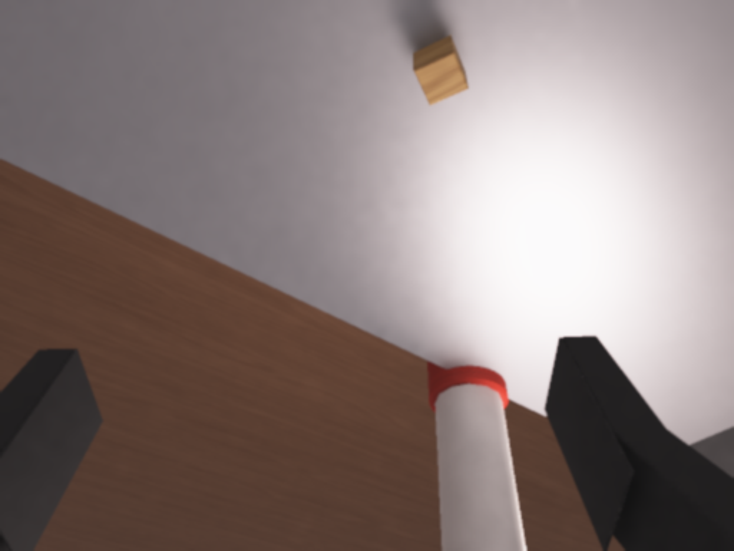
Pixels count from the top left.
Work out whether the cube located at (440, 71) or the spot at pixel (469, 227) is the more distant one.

spot at pixel (469, 227)

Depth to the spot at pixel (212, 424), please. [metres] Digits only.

2.15

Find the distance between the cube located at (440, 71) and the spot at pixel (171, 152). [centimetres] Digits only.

22

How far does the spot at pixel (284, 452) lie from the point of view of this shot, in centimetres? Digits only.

229

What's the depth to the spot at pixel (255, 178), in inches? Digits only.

17

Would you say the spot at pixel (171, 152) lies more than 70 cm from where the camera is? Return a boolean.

false

